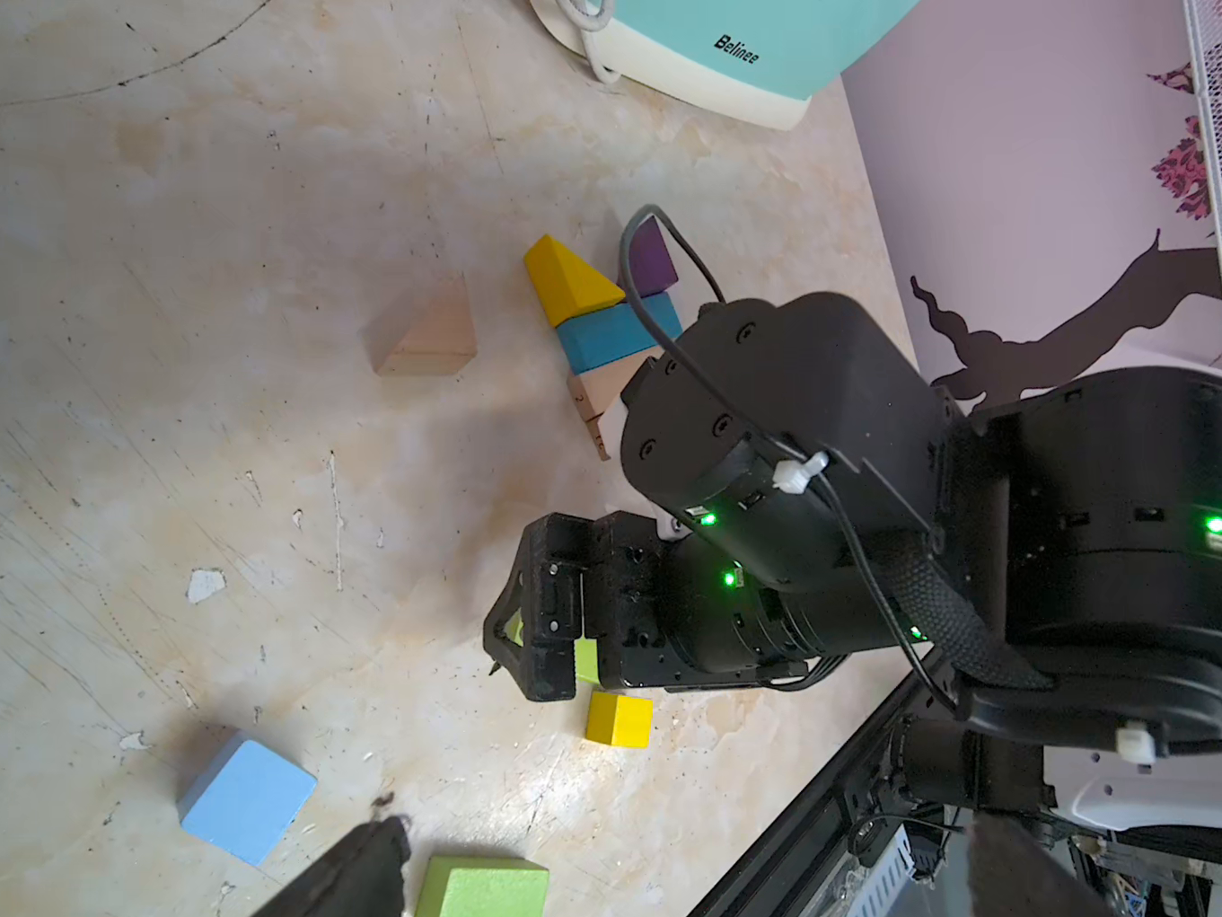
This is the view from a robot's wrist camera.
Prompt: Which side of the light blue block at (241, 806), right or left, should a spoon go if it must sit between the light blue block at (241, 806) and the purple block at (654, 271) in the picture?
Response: right

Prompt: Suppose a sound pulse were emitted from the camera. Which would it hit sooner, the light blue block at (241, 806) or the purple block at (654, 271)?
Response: the light blue block

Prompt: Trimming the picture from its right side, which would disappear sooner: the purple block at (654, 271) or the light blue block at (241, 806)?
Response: the purple block

